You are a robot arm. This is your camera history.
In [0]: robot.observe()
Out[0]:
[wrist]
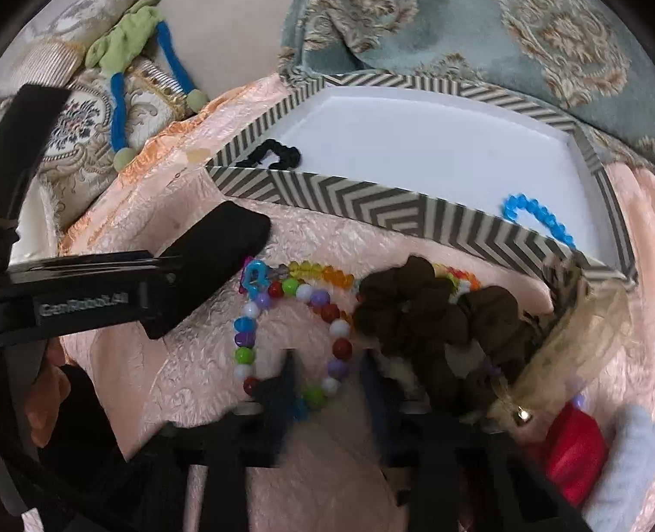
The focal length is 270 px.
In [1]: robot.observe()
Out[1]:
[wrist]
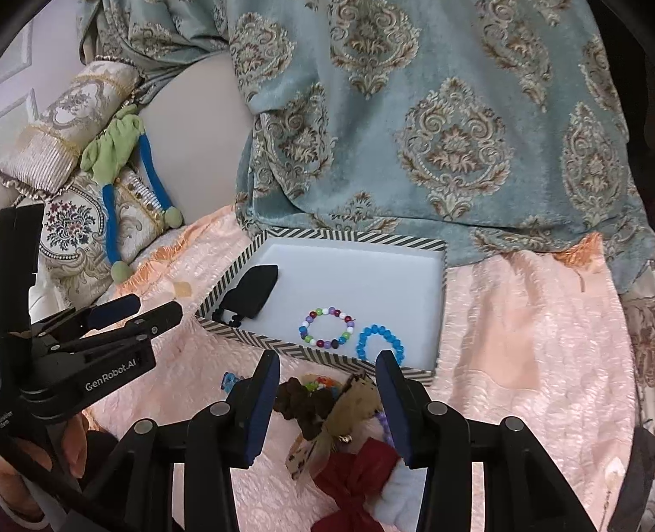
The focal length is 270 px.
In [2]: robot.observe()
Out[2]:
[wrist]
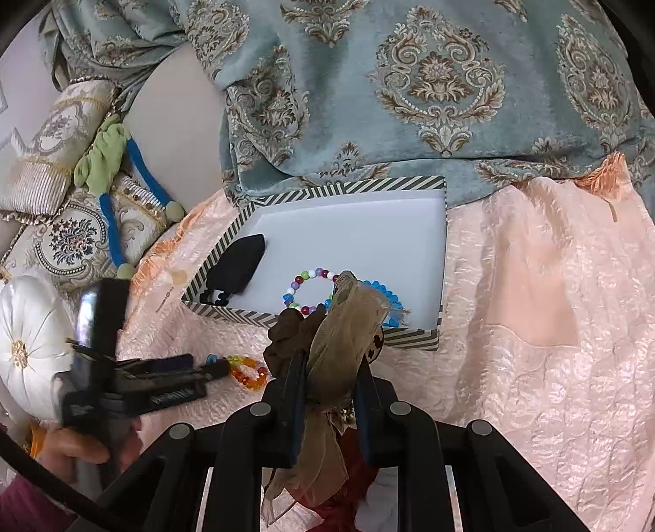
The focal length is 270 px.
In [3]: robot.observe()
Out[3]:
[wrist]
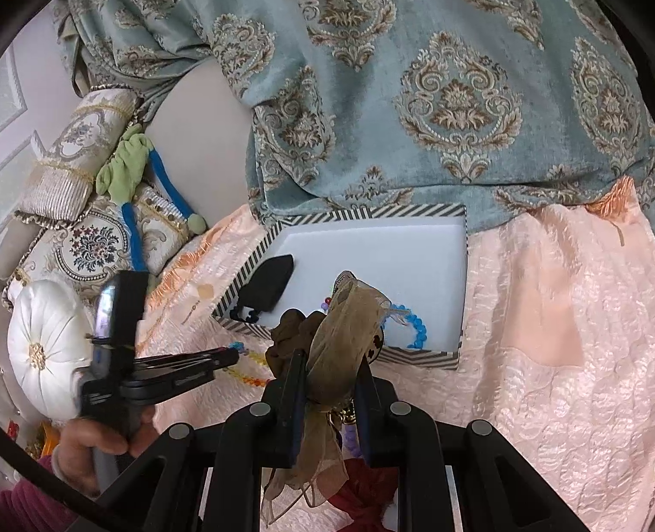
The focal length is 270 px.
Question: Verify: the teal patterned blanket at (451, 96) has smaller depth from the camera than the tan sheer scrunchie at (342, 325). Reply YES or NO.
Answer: NO

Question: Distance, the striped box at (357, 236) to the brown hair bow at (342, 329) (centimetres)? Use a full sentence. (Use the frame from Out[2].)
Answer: The actual distance between the striped box at (357, 236) and the brown hair bow at (342, 329) is close to 24.1 cm.

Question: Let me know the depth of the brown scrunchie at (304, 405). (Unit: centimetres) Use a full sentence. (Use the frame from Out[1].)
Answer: The distance from the camera to the brown scrunchie at (304, 405) comes out to 22.7 cm.

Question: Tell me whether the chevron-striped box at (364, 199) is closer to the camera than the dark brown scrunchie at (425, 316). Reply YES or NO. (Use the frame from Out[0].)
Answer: NO

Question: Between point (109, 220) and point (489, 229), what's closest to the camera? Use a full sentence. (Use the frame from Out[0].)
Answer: Between point (109, 220) and point (489, 229), the lens is nearest to point (489, 229).

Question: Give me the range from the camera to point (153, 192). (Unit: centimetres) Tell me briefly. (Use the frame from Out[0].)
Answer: The scene depth at point (153, 192) is 29.3 cm.

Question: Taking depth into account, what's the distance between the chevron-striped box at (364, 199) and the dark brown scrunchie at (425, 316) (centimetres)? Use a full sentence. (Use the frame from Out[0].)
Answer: From the chevron-striped box at (364, 199) to the dark brown scrunchie at (425, 316) it is 8.2 cm.

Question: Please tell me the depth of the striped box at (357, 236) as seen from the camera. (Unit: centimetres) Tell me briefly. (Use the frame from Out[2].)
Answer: The striped box at (357, 236) sits 34.0 cm from the camera.

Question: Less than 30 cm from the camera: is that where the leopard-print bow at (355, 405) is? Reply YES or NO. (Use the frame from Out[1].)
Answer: YES

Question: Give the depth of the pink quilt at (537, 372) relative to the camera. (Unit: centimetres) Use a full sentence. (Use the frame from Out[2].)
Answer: Along the camera's viewing axis, the pink quilt at (537, 372) is 14.5 cm out.

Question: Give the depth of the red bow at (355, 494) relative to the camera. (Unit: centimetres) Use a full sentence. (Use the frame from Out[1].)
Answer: The red bow at (355, 494) lies at roughly 15.7 cm from the camera.

